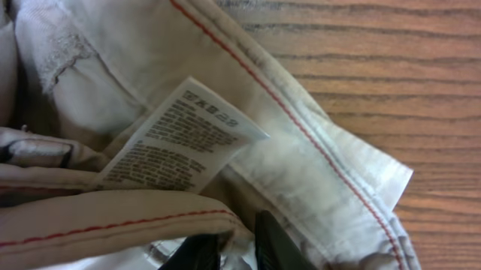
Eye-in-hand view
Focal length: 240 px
the wrinkled cream cloth at column 110, row 52 side-to-side offset relative to the gripper ... left: 5 cm
TCP vertical move in camera frame for the wrinkled cream cloth at column 110, row 52 ... up
remaining stroke from the gripper tips to the wrinkled cream cloth at column 110, row 52 ... 3 cm
